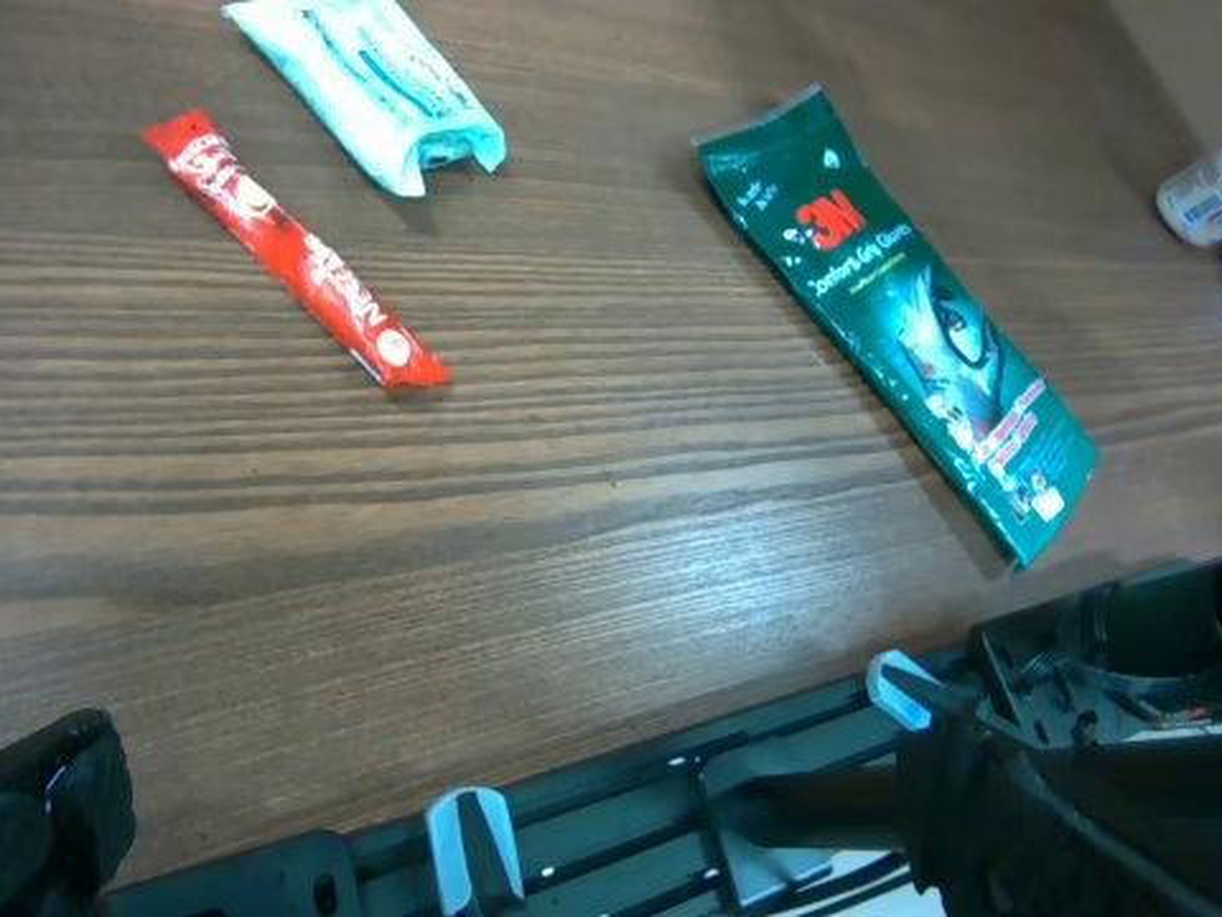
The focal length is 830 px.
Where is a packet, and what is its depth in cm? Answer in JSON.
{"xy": [973, 403], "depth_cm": 46.1}
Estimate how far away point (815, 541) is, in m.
0.399
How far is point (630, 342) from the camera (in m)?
0.401
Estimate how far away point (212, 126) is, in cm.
33.9
